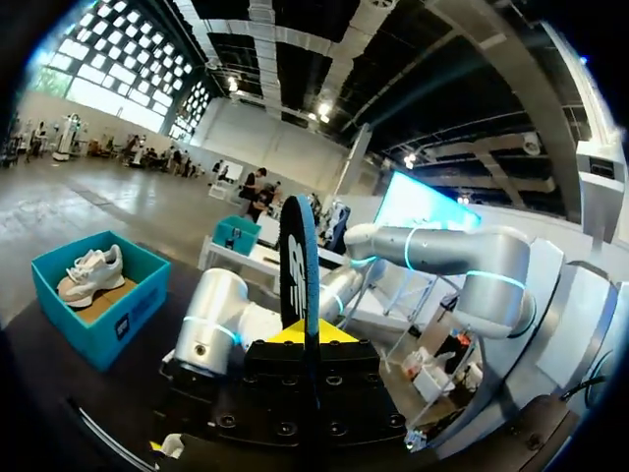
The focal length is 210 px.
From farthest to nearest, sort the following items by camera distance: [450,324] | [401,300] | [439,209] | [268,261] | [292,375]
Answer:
[401,300]
[450,324]
[439,209]
[268,261]
[292,375]

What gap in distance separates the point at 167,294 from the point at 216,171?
7607 millimetres

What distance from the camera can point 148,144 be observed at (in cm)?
524.2

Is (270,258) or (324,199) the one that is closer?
(270,258)

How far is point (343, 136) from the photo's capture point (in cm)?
762.3

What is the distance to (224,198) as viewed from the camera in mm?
6180

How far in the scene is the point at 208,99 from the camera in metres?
6.876

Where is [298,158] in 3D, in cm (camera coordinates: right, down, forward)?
(-57.5, -322.6, 773.6)

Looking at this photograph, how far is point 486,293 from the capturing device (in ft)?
0.749

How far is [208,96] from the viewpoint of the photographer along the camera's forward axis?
679.3cm

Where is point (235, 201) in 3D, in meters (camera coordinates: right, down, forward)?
(-2.435, -1.250, 6.147)

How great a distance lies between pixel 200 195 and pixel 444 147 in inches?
321.23

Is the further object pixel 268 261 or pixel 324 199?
pixel 324 199

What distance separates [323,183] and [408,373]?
7.097 meters

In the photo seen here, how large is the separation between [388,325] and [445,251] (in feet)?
10.000

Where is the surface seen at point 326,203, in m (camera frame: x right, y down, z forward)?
(0.485, -1.323, 7.199)

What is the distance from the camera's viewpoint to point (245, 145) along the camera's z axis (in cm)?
740.2

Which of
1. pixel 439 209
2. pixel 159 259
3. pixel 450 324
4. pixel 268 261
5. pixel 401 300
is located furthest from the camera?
pixel 401 300

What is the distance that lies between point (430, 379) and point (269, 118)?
9128 mm

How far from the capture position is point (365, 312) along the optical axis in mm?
2801

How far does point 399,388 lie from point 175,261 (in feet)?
7.055

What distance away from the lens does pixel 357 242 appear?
22.19 inches
